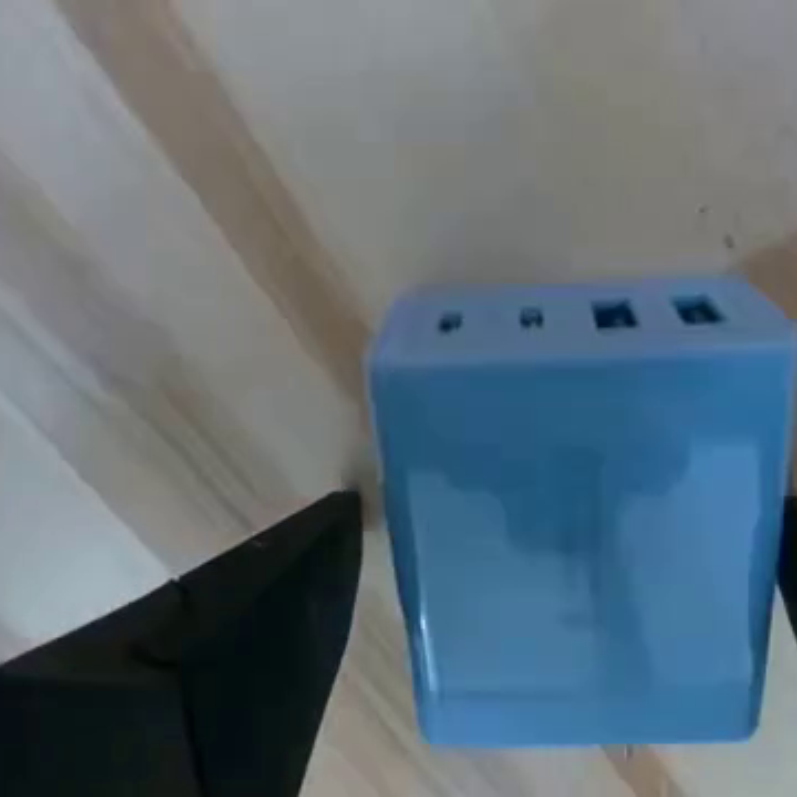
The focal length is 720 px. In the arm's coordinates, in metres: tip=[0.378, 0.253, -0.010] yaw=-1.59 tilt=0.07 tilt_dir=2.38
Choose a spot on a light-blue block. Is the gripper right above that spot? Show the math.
Light-blue block: at (578, 521)
Where the gripper would land: (572, 527)
Offset right in the picture ≈ -0.001 m
Offset up in the picture ≈ 0.018 m
Picture right, in the arm's axes = (cos(yaw), sin(yaw)) = (cos(-1.59), sin(-1.59)) = (-0.019, -1.000)
Picture up, in the arm's axes = (-sin(yaw), cos(yaw)) = (1.000, -0.019)
Move = offset right × picture right + offset up × picture up = -0.001 × (-0.019, -1.000) + 0.018 × (1.000, -0.019) = (0.018, 0.001) m
Goal = tip + move = (0.378, 0.253) + (0.018, 0.001) = (0.396, 0.254) m
Distance to move = √(0.018² + 0.001²) = 0.018 m
Lined up (within 0.02 m)? 0.018 < 0.02, so yes
